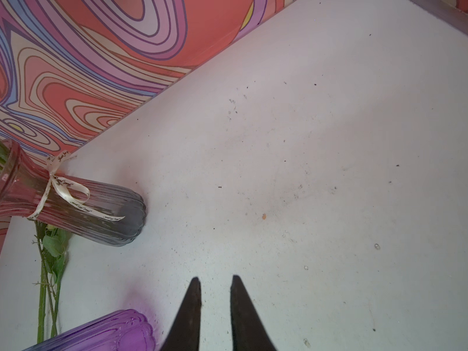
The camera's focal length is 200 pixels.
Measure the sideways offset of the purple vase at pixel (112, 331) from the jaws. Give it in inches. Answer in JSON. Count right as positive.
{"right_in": -4.8}
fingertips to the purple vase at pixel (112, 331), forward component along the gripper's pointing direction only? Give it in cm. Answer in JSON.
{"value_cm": 7.7}
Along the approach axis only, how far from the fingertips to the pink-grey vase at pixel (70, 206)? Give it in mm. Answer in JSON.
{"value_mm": 164}
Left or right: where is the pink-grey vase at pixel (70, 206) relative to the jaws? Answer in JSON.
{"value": "left"}
